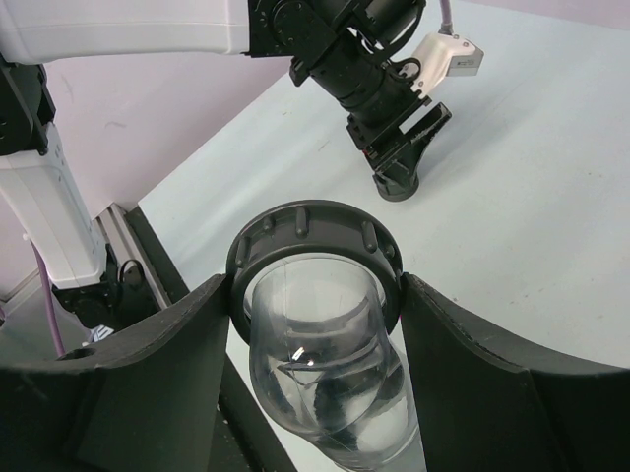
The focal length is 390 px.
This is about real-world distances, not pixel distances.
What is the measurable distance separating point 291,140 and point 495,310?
1.456ft

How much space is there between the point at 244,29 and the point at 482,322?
307 millimetres

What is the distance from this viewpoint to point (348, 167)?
599 millimetres

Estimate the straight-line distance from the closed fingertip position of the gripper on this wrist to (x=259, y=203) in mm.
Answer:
499

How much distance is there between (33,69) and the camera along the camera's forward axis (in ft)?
1.050

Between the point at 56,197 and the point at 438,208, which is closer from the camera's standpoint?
the point at 56,197

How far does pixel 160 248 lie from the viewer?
67.0cm

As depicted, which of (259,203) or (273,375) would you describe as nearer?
(273,375)

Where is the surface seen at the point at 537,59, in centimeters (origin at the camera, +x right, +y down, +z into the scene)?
(32.2, -26.4, 56.1)

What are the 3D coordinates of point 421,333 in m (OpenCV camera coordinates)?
(0.031, 0.029, 0.117)

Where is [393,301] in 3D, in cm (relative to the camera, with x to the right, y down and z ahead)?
(2.6, 2.2, 13.7)

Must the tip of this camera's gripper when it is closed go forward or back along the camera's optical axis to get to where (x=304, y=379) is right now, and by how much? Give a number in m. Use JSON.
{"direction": "back", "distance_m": 0.025}

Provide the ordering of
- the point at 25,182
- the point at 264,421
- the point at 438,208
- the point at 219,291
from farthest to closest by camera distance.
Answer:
1. the point at 438,208
2. the point at 264,421
3. the point at 25,182
4. the point at 219,291

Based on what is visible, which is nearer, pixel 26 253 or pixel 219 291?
pixel 219 291

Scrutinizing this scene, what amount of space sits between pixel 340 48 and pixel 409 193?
226 millimetres

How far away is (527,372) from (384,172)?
0.427m

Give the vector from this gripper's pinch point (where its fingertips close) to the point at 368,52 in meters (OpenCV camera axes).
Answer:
(0.049, -0.197, 0.222)

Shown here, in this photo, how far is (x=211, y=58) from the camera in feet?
2.447

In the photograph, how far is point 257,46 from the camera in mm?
327

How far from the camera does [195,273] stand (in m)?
0.606

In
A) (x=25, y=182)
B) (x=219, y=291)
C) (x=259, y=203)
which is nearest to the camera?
(x=219, y=291)

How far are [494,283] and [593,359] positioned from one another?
0.111 meters

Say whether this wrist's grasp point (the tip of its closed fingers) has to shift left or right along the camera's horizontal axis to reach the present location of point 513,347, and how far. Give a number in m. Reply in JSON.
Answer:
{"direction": "right", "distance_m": 0.042}

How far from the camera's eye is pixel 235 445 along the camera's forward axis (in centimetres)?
43.6

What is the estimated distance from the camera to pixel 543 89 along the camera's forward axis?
530 mm

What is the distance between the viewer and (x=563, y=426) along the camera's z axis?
5.5 cm
